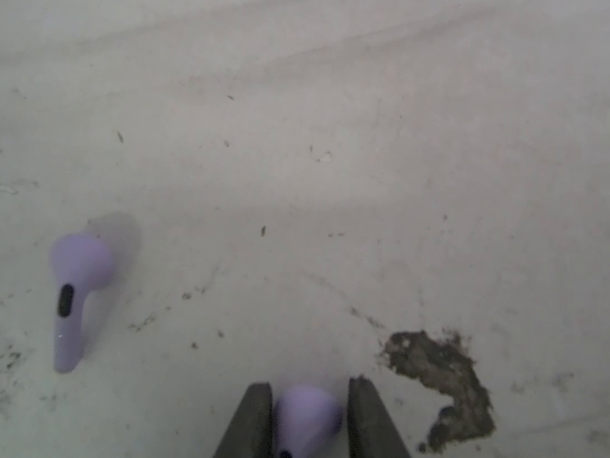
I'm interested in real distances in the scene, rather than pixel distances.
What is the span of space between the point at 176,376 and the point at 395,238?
0.069m

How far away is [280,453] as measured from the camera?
0.094 metres

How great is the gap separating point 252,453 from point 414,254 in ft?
0.196

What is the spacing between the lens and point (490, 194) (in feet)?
0.347

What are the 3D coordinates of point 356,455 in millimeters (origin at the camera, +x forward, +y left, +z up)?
(92, -12, -47)

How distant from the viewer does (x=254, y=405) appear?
0.087 metres

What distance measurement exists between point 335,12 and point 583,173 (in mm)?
84

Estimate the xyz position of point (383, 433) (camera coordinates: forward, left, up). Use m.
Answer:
(0.078, -0.015, -0.037)

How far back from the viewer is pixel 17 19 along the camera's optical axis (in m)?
0.114

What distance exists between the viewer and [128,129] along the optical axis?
0.111 metres

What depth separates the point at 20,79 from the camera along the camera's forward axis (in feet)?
0.371

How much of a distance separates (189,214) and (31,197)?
0.047 metres

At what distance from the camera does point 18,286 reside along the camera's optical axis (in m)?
0.109

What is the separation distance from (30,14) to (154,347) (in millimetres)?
105

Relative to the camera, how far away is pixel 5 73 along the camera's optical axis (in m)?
0.113

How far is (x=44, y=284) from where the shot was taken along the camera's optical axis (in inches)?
4.31

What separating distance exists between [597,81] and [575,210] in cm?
3.7

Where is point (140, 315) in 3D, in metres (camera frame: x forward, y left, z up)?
(0.108, 0.045, -0.022)
